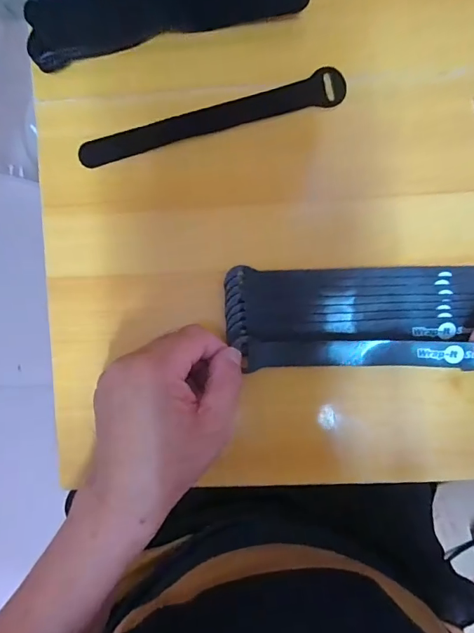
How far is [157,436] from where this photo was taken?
250mm

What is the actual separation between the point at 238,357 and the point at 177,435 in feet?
0.244

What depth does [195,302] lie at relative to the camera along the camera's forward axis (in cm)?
35.1

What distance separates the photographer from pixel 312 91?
31.2 cm

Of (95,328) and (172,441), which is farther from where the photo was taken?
(95,328)

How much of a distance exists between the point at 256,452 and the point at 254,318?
104mm

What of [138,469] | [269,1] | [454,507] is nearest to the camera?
[138,469]

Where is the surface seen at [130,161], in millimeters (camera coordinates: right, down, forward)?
(-80, -117, 325)

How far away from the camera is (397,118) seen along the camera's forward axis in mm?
316

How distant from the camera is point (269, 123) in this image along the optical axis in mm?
321

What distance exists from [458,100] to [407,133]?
0.038 meters

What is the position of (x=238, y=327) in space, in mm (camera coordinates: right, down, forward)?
(1, 8, 318)

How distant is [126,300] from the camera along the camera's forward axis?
337mm

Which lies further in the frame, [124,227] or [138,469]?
[124,227]

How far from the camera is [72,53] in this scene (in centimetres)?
31.3

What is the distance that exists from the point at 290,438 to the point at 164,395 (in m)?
0.130

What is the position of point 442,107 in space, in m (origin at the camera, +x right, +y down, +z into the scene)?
(0.148, -0.150, 0.309)

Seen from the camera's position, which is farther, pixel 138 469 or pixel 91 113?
pixel 91 113

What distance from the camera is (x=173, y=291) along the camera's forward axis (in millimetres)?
348

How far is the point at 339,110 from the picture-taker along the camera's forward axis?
31.6 centimetres

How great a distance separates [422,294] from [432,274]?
0.016 m

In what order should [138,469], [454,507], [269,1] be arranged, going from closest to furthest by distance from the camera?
1. [138,469]
2. [269,1]
3. [454,507]

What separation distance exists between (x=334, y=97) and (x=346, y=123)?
0.067 feet
